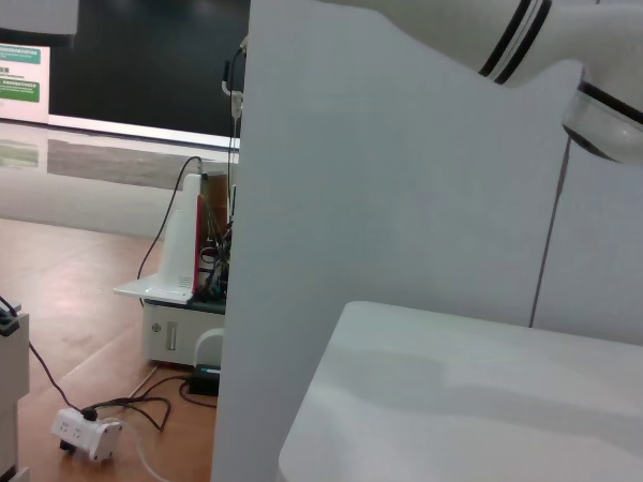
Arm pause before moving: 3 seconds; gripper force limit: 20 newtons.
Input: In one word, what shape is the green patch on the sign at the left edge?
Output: Rectangular
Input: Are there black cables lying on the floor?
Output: Yes, black cables are lying on the floor at the lower left.
Input: Give me the range from the camera to the table at pixel (454, 417). Report lengths in cm. Leave out the unit.
Output: 50
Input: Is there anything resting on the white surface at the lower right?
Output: No, nothing.
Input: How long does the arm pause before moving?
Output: The arm pauses for 3 seconds before moving.
